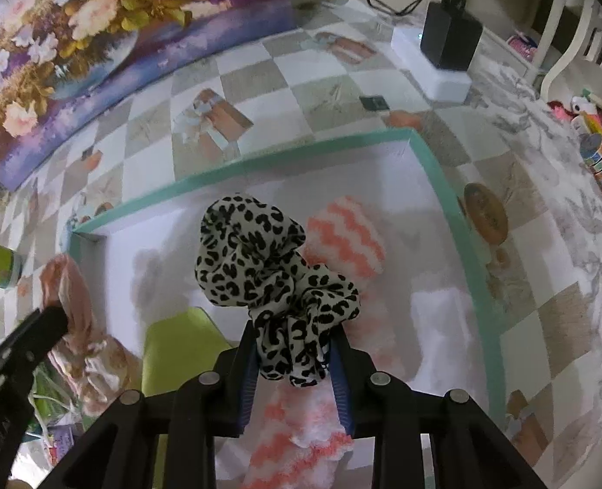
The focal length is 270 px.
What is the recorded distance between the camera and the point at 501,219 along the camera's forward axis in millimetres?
171

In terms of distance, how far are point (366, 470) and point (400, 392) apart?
0.119 metres

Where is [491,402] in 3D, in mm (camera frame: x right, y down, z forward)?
(126, 99, 117)

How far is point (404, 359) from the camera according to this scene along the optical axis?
147 mm

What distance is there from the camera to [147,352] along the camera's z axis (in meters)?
0.140

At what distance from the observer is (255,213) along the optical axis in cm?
11.3

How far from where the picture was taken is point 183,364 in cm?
13.9

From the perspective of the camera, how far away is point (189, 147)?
21.9 cm

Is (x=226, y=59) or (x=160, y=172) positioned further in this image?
(x=226, y=59)

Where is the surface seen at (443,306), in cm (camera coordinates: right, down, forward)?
(9.4, 3.9, 15.4)

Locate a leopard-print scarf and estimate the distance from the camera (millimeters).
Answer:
(267, 264), 114 millimeters

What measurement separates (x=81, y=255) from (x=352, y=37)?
38.3cm

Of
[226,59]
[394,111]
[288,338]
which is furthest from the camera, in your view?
[226,59]

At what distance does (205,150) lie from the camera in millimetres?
215

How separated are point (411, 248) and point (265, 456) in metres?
0.155

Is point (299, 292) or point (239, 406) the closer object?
point (239, 406)

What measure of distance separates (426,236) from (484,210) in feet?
0.210

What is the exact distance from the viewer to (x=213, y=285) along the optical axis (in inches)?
4.28
